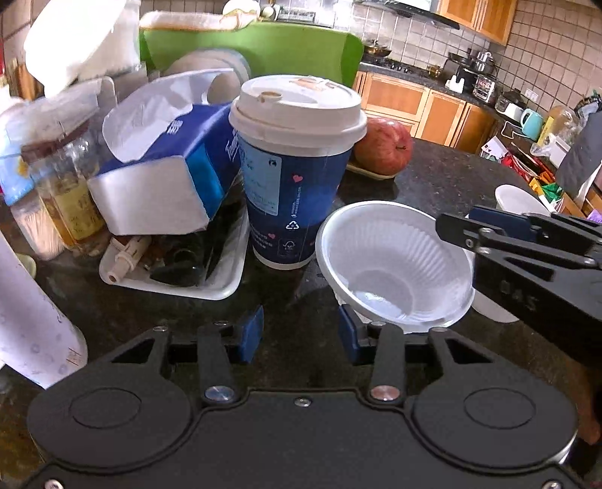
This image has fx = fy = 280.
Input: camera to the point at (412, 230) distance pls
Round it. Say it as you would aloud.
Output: Twenty-four centimetres
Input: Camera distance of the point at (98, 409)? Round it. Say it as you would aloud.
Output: Four centimetres
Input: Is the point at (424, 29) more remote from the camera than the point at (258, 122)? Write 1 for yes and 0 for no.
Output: 1
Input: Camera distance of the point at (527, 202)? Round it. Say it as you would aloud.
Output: Thirty-two centimetres
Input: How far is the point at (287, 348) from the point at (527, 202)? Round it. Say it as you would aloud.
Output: Thirty-nine centimetres
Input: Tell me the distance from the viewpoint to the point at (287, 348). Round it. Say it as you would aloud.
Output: Twenty centimetres
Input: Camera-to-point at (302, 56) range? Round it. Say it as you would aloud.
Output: Forty centimetres
